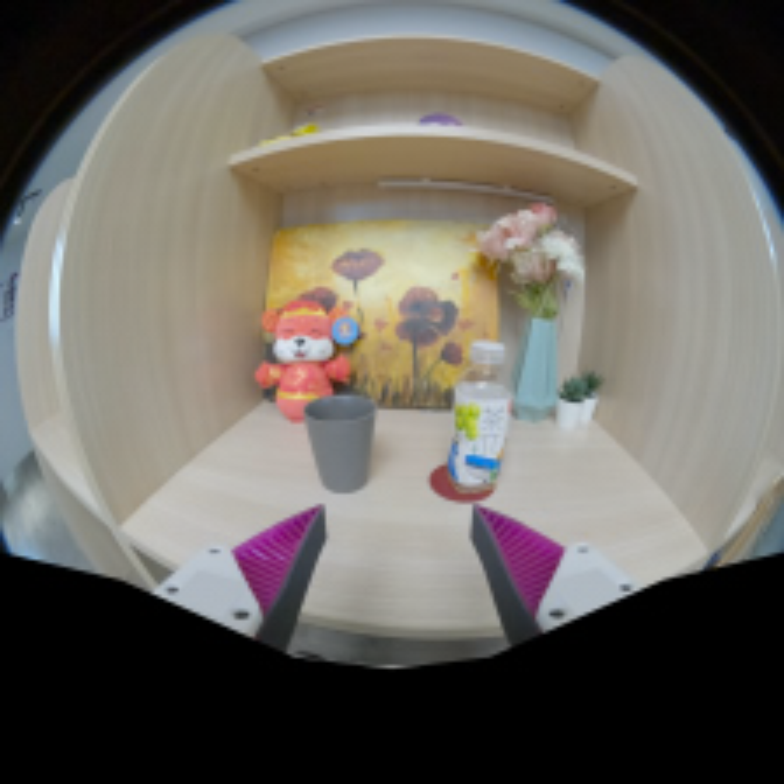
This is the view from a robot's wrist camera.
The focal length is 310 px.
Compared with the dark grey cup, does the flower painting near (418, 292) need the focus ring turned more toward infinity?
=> Yes.
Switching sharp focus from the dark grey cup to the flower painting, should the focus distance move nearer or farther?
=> Farther.
